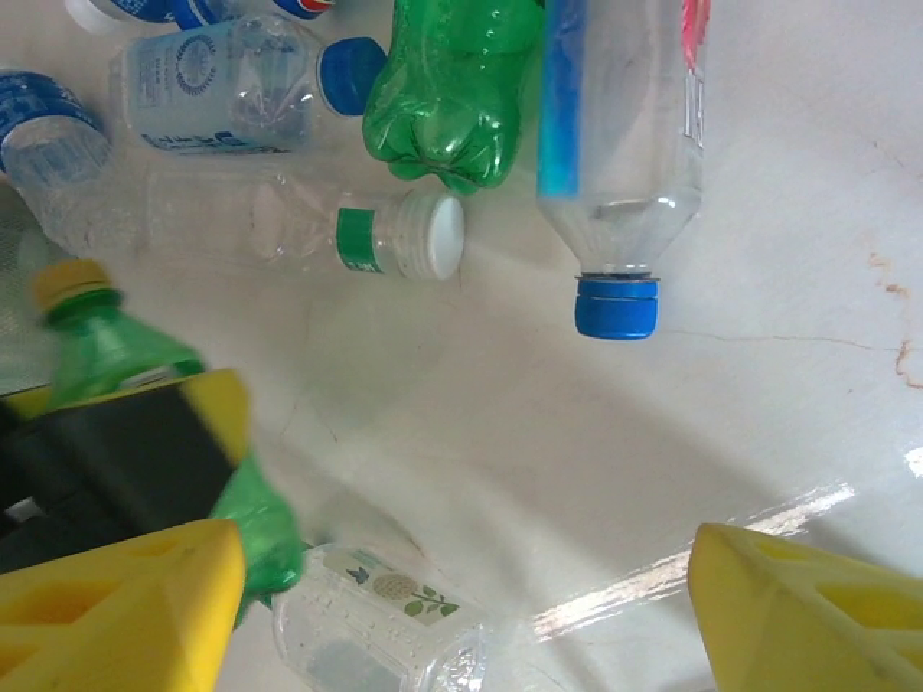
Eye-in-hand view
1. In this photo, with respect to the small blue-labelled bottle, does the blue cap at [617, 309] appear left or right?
Right.
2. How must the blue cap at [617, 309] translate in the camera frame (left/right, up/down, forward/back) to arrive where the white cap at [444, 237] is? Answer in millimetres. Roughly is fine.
63 millimetres to the left / 35 millimetres up / 47 millimetres forward.
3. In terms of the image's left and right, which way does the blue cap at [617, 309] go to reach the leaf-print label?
Left.
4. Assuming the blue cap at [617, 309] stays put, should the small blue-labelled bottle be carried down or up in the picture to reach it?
Down.
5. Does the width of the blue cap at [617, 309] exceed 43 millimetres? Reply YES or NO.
NO.
